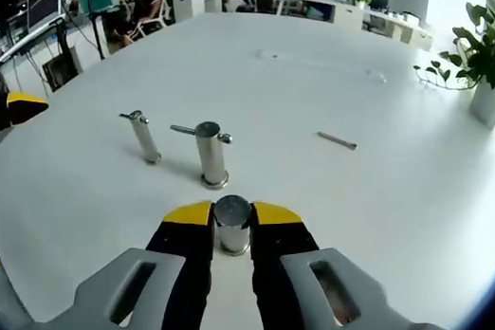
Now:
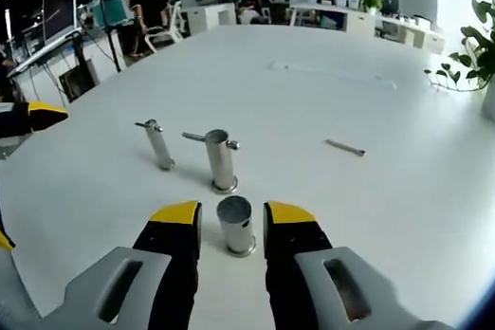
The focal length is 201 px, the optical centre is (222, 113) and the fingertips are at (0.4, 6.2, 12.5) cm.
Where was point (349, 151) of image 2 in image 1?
[341, 144]
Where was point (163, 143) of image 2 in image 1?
[149, 136]
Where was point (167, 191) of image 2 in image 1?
[154, 186]
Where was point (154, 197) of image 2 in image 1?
[140, 194]
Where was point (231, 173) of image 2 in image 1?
[222, 167]
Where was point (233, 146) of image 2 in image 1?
[226, 139]
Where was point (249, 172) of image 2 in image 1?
[239, 164]
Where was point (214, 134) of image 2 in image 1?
[205, 126]
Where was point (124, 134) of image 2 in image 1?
[109, 126]
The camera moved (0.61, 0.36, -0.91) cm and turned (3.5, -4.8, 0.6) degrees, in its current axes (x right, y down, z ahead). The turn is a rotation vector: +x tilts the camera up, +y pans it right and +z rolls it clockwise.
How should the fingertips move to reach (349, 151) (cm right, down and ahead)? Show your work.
In image 1: (341, 144)
Lens distortion: too large to triangulate
Depth ≈ 20.3 cm
Right of the camera ≈ 15.3 cm
Down from the camera ≈ 4.5 cm
Offset = (right, down, depth) - fingertips = (15.3, 4.5, 20.3) - (0.4, 6.2, 12.5) = (14.9, -1.7, 7.8) cm
If I closed now, would that point be between the fingertips? no
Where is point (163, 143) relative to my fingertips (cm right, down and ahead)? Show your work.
In image 1: (149, 136)
Lens distortion: small
Corrected for the turn = (149, 136) rotated by (-3.5, 4.8, -0.6) degrees = (167, 148)
Shift in y = 148 - 143 = 5 px, too small to triangulate
Depth ≈ 20.0 cm
Right of the camera ≈ -6.1 cm
Down from the camera ≈ 3.1 cm
Offset = (right, down, depth) - fingertips = (-6.1, 3.1, 20.0) - (0.4, 6.2, 12.5) = (-6.5, -3.1, 7.5) cm
If I closed now, would that point be between the fingertips? no
